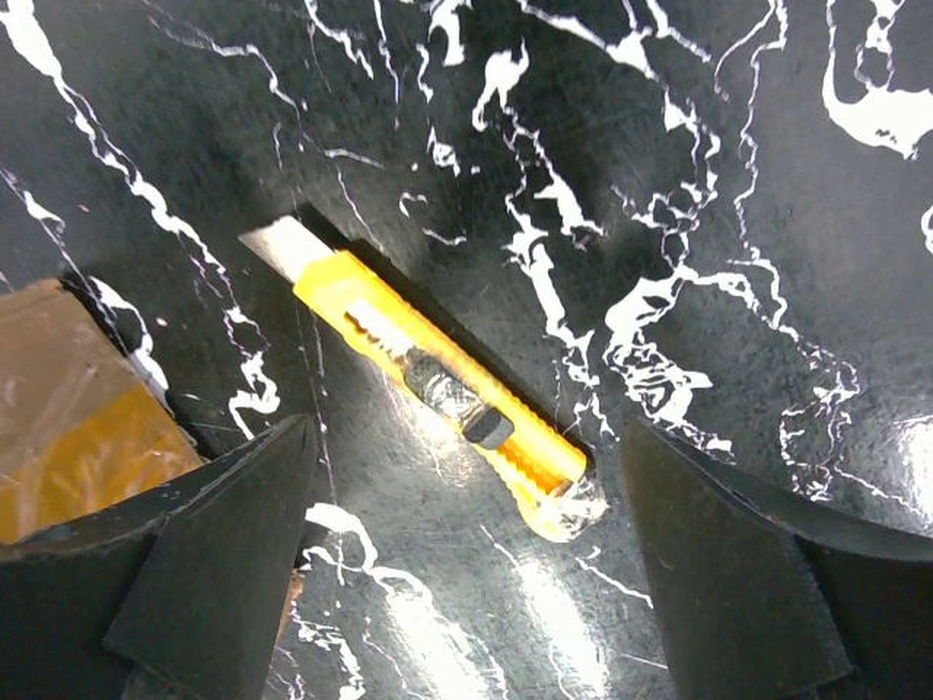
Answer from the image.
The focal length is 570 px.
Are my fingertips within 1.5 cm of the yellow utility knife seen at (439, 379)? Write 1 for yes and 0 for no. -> 0
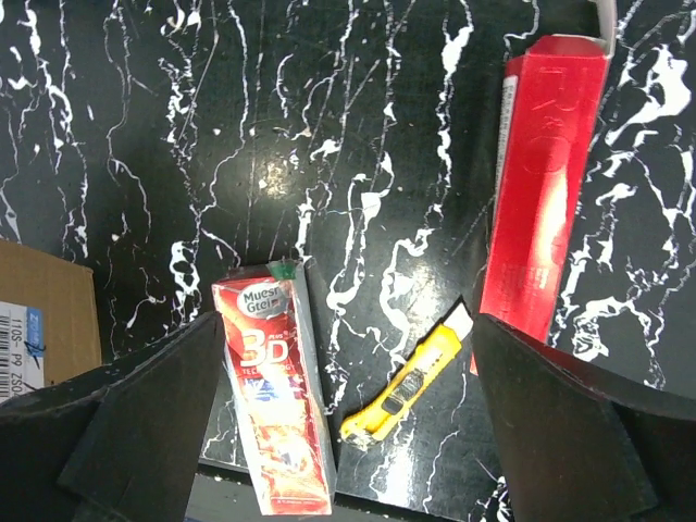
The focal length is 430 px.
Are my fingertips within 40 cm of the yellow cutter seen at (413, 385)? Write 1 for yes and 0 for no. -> 1
